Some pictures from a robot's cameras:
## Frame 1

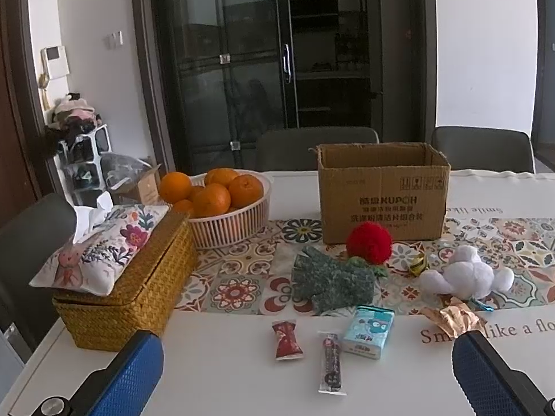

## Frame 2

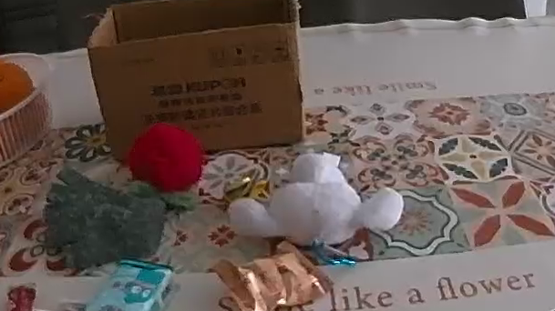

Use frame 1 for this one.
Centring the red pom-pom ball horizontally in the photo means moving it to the left.
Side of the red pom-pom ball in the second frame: left.
